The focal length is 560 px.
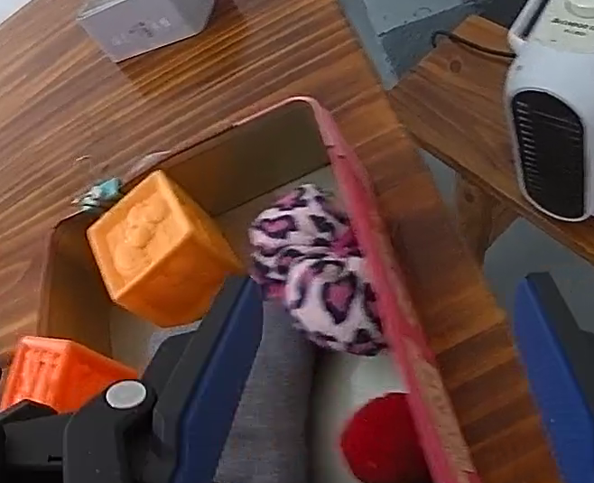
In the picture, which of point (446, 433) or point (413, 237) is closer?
point (446, 433)

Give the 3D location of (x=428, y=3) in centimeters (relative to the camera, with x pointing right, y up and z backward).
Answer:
(29.7, 54.8, -116.8)

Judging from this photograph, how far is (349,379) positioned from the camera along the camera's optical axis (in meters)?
0.24

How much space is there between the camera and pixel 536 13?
0.44 meters

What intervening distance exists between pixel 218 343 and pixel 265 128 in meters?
0.19

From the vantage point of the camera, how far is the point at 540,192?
1.677ft

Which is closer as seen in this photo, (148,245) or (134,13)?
(148,245)

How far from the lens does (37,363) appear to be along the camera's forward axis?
216mm

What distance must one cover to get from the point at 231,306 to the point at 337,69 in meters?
0.27

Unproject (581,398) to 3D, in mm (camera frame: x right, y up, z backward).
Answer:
(43, -26, -76)

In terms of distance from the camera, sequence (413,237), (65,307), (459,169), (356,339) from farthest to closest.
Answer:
(459,169) > (65,307) > (413,237) > (356,339)

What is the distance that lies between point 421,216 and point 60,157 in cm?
32.4

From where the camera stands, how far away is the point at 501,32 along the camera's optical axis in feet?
2.28

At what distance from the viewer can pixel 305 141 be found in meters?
0.28

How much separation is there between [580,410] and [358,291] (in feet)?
0.45

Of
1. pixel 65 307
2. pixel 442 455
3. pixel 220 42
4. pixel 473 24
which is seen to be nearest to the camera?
pixel 442 455

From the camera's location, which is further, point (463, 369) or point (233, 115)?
point (233, 115)

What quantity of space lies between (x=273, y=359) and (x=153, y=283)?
0.07 metres

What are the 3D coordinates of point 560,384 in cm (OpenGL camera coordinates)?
(4.4, -2.6, -8.6)

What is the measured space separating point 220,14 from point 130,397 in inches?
16.45

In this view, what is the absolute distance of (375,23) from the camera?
1.20 metres

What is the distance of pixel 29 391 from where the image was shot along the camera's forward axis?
0.21 metres

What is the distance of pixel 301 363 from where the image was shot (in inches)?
9.32
